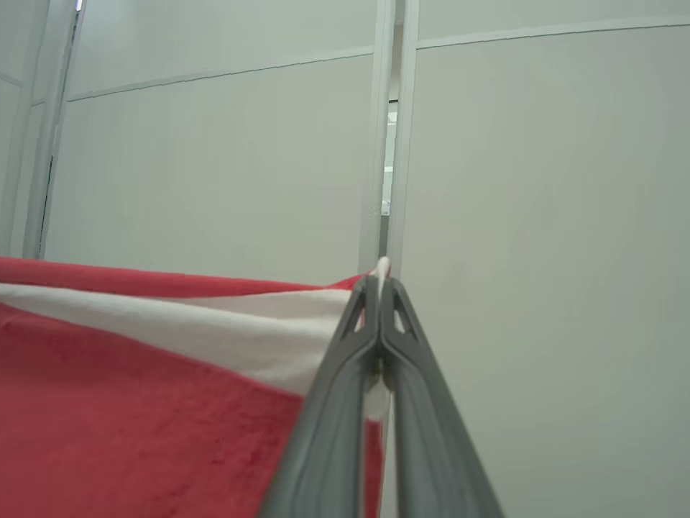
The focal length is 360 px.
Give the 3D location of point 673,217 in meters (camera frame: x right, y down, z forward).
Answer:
(0.514, -0.065, 0.510)

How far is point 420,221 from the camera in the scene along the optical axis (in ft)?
2.193

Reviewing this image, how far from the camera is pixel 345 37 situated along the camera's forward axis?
2.362ft

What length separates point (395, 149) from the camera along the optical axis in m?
0.688

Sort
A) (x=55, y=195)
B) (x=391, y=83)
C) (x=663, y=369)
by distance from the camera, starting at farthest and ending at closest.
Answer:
(x=55, y=195)
(x=391, y=83)
(x=663, y=369)

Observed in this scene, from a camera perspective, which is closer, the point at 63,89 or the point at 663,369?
the point at 663,369

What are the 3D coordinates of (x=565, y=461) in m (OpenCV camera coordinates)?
(0.356, 0.328, 0.543)

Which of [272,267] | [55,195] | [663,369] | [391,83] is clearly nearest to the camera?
[663,369]

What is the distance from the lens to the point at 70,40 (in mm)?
998

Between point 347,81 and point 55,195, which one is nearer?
point 347,81

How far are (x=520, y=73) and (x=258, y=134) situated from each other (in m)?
0.539

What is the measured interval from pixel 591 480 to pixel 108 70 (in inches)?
54.47

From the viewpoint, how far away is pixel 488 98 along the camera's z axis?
2.070 feet

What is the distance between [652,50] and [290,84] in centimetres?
66.7

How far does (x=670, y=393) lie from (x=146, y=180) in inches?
44.18

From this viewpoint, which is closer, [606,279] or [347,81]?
[606,279]

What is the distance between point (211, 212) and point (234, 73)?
0.319 m

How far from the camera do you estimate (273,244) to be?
76.9 cm

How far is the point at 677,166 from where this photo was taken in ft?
1.675

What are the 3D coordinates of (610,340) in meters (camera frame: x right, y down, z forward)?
(0.425, 0.131, 0.535)

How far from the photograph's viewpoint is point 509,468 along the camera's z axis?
57.3 centimetres

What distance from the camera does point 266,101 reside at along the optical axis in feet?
2.575

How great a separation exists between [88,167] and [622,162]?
119.7cm
